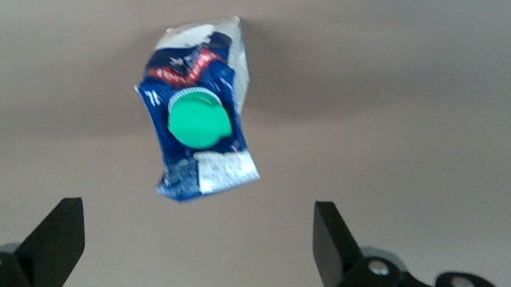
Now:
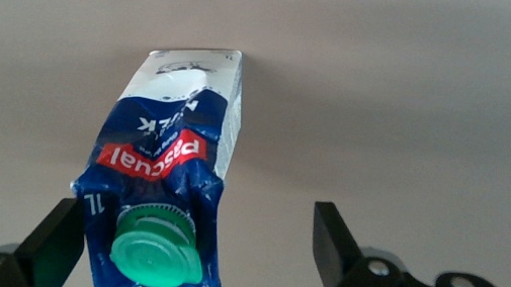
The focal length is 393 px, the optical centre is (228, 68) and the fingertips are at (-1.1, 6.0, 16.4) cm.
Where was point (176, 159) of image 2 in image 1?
[201, 66]
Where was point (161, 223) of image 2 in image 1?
[199, 98]
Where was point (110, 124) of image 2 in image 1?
[151, 62]
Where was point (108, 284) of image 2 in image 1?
[171, 153]
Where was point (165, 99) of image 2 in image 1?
[185, 46]
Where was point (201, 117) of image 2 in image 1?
[215, 44]
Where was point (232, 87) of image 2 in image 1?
[234, 33]
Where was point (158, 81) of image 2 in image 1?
[178, 36]
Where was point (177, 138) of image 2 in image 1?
[200, 57]
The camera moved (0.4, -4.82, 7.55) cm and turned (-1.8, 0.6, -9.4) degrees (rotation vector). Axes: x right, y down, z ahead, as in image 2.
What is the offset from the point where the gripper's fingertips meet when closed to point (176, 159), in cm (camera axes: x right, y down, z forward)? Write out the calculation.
Same point in image 1: (201, 66)
Lens distortion: small
Without the rotation = (201, 66) rotated by (1.8, -0.6, 9.4) degrees = (199, 49)
Parallax in y = 49 - 159 = -110 px
Pixels from centre = 49 - 68 = -19 px
Depth = (focal length * move down - pixels from centre * move ahead) / parallax = (393 * (-4.82) - (-19) * 7.55) / (-110) = (-1894.26 - (-143.45)) / (-110) = -1750.81 / (-110) = 15.9 cm
Right of the camera = (x - centre x) * depth / focal length = (176 - 228) * 15.9 / 393 = -2.1 cm
Down from the camera = (y - centre y) * depth / focal length = (159 - 68) * 15.9 / 393 = 3.7 cm
Offset = (right, down, depth) - fingertips = (-2.1, 3.7, 15.9) - (-1.1, 6.0, 16.4) = (-1.0, -2.3, -0.5) cm
Between the fingers? no
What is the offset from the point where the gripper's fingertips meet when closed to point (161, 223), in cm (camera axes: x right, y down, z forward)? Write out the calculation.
Same point in image 1: (199, 98)
Lens distortion: small
Without the rotation = (199, 98) rotated by (1.8, -0.6, 9.4) degrees = (191, 80)
Parallax in y = 80 - 223 = -143 px
Pixels from centre = 80 - 68 = 12 px
Depth = (focal length * move down - pixels from centre * move ahead) / parallax = (393 * (-4.82) - 12 * 7.55) / (-143) = (-1894.26 - 90.6) / (-143) = -1984.86 / (-143) = 13.9 cm
Right of the camera = (x - centre x) * depth / focal length = (161 - 228) * 13.9 / 393 = -2.4 cm
Down from the camera = (y - centre y) * depth / focal length = (223 - 68) * 13.9 / 393 = 5.5 cm
Offset = (right, down, depth) - fingertips = (-2.4, 5.5, 13.9) - (-1.1, 6.0, 16.4) = (-1.3, -0.5, -2.5) cm
Between the fingers? yes
